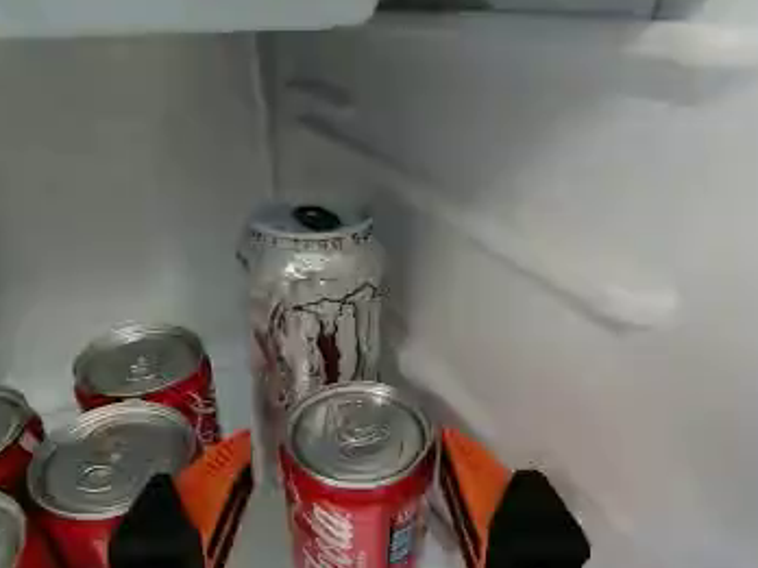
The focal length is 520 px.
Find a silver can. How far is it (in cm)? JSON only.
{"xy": [314, 284], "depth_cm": 20.9}
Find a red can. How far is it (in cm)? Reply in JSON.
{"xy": [356, 542], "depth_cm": 18.1}
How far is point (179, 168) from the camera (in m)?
0.33
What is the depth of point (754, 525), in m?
0.13
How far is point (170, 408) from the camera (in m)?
0.19
